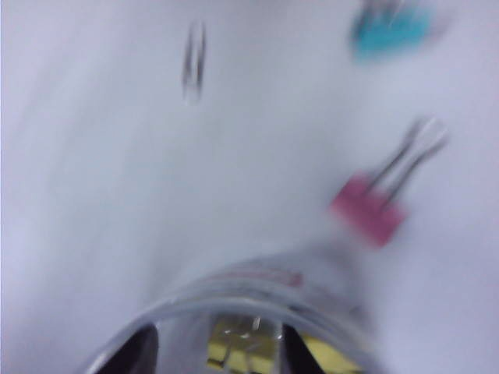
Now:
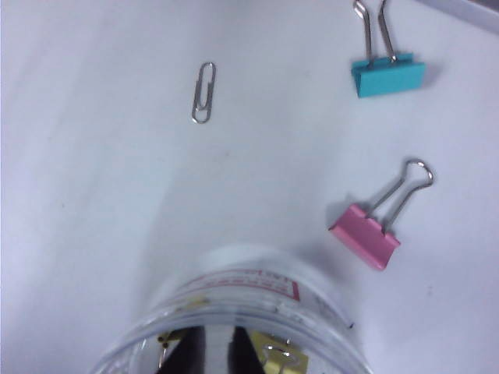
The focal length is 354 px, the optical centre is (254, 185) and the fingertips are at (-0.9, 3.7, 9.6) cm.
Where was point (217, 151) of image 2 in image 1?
[210, 130]
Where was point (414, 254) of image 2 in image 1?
[422, 227]
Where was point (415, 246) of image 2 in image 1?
[423, 218]
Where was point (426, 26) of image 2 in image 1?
out of view
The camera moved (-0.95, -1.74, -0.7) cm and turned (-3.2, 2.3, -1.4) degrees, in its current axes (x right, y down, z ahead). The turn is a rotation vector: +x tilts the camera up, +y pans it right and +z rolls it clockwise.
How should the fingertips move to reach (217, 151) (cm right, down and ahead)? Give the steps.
Same point in image 1: (210, 130)
Lens distortion: small
With the camera's turn undone = (210, 130) rotated by (3.2, -2.3, 1.4) degrees = (197, 108)
Parallax in y = 108 − 151 = -43 px
Pixels from centre = 108 − 185 = -77 px
Depth = (focal length × move down − pixels from centre × move ahead) / parallax = (354 × (-1.74) − (-77) × (-0.7)) / (-43) = (-615.96 − 53.9) / (-43) = -669.86 / (-43) = 15.6 cm
Right of the camera = (x − centre x) × depth / focal length = (217 − 254) × 15.6 / 354 = -1.6 cm
Down from the camera = (y − centre y) × depth / focal length = (151 − 185) × 15.6 / 354 = -1.5 cm
From the fingertips = (right, down, depth) − fingertips = (-1.6, -1.5, 15.6) − (-0.9, 3.7, 9.6) = (-0.7, -5.2, 6.0) cm
Between the fingers? no
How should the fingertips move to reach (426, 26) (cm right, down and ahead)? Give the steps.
Same point in image 1: out of view, so can't triangulate
Depth ≈ 15.5 cm
Right of the camera = (x − centre x) × depth / focal length = (426 − 254) × 15.5 / 354 = 7.5 cm
Down from the camera = (y − centre y) × depth / focal length = (26 − 185) × 15.5 / 354 = -7.0 cm
From the fingertips = (right, down, depth) − fingertips = (7.5, -7.0, 15.5) − (-0.9, 3.7, 9.6) = (8.4, -10.7, 5.9) cm
Between the fingers? no
